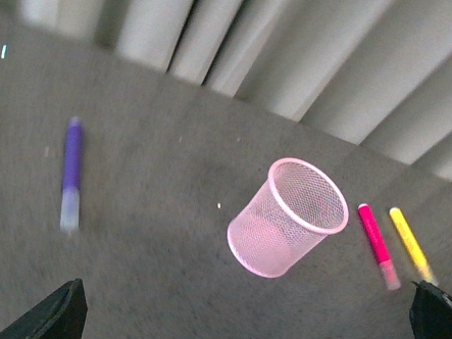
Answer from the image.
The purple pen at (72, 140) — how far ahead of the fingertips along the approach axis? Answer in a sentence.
Along the gripper's pointing direction, the purple pen at (72, 140) lies ahead of the fingertips by 12.4 inches.
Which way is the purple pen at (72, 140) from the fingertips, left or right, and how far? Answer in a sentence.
Lining my fingers up with the purple pen at (72, 140) takes a sideways move of 5.7 inches to the left.
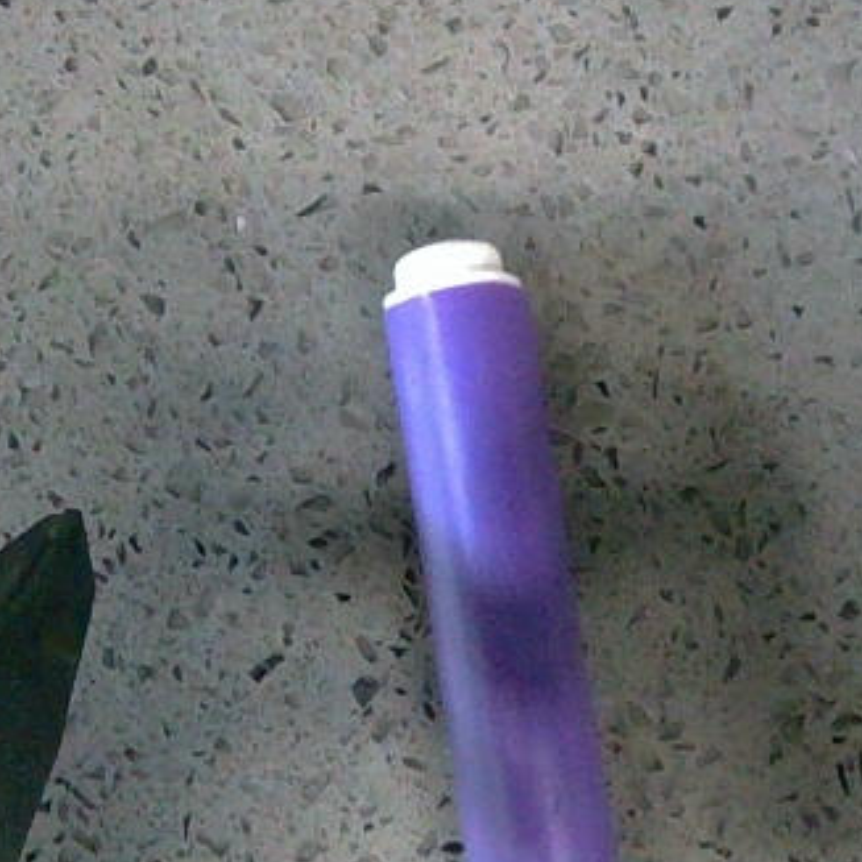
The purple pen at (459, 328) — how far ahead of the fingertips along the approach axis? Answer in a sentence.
Along the gripper's pointing direction, the purple pen at (459, 328) lies ahead of the fingertips by 0.7 inches.
